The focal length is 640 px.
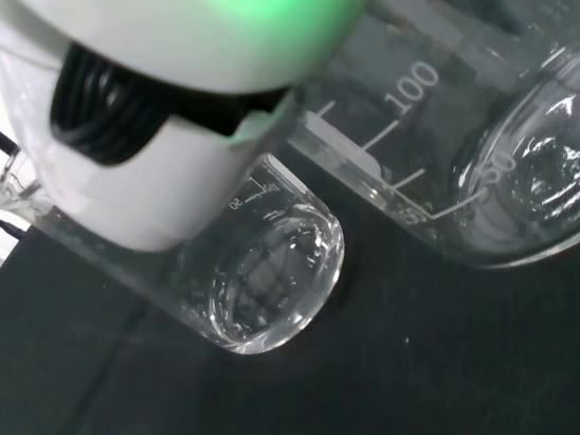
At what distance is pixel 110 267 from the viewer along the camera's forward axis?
19.9cm

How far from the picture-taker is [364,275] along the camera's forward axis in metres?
0.213

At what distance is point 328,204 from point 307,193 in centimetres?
1.4

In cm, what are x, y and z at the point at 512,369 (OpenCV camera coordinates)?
(5.4, 3.7, 15.9)

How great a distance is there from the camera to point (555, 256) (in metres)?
0.170

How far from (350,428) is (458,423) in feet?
0.106

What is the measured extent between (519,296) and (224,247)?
11.6 cm

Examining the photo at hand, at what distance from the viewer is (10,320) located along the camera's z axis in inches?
15.69

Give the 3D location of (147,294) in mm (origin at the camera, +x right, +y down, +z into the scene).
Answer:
(-46, 25, 209)

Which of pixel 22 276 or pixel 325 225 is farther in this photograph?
pixel 22 276

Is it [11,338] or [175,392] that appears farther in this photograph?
[11,338]

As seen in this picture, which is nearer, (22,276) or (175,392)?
(175,392)

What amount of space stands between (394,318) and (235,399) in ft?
0.208

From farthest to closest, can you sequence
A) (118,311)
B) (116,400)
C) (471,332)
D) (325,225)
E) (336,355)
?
(118,311) > (116,400) > (325,225) > (336,355) > (471,332)

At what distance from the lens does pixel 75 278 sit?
0.371 m

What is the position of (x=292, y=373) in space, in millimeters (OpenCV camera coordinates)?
(1, 50, 208)

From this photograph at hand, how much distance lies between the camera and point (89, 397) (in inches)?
11.10

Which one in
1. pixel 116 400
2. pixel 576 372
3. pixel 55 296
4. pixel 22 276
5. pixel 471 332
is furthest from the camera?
pixel 22 276

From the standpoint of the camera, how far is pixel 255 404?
0.692 feet

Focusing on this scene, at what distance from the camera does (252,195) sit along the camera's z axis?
24.7cm

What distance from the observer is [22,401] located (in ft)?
1.057

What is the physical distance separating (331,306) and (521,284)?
0.064 m

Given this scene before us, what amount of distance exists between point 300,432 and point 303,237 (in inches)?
2.87
